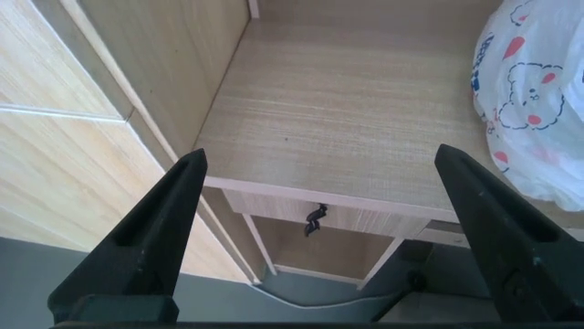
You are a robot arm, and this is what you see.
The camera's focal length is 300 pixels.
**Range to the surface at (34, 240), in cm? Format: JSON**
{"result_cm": 96.4}

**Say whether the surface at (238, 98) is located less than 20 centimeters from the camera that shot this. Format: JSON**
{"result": false}

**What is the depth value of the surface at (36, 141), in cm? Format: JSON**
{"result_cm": 33.3}

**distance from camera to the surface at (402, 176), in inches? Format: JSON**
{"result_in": 14.1}

